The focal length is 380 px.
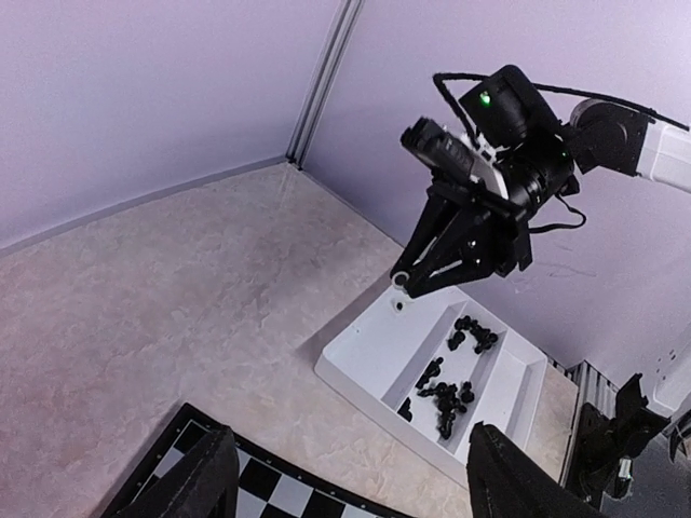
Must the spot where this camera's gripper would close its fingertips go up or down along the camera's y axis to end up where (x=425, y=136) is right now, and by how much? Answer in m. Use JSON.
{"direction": "up", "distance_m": 0.134}

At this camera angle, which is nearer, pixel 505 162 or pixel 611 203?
pixel 505 162

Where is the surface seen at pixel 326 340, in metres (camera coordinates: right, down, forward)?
(-0.025, 0.098, 0.457)

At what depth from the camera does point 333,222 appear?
2.128ft

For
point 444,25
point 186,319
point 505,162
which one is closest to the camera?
point 505,162

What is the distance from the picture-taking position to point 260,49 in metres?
0.545

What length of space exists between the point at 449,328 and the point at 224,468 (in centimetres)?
47.5

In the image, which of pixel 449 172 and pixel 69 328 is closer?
pixel 449 172

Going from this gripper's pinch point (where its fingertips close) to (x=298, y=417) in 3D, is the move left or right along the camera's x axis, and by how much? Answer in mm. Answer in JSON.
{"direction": "left", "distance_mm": 51}

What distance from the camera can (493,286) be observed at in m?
0.684

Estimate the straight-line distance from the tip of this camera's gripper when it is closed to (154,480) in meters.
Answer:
0.259

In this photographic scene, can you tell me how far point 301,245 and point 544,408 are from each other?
1.470ft

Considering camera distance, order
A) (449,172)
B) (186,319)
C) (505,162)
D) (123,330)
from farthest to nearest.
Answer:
(186,319), (123,330), (505,162), (449,172)

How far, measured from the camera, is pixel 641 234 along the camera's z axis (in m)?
0.493

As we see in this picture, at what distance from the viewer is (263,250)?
1.755 ft

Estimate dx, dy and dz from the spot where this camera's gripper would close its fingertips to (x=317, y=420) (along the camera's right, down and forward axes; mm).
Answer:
(-31, 116, 277)

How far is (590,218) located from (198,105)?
653 mm

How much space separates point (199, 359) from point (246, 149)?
1.483ft

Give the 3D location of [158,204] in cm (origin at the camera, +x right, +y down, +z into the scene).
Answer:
(-28.3, -8.3, 52.2)

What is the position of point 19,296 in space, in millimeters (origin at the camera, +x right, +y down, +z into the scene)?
(-373, 42, 322)

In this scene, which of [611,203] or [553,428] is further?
[611,203]

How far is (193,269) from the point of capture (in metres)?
0.460

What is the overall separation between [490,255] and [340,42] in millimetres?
559

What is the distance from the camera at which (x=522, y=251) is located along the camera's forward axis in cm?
28.7

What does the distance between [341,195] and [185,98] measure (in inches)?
15.53

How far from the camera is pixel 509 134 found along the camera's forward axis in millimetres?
311

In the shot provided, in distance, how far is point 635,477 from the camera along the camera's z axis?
0.427 m
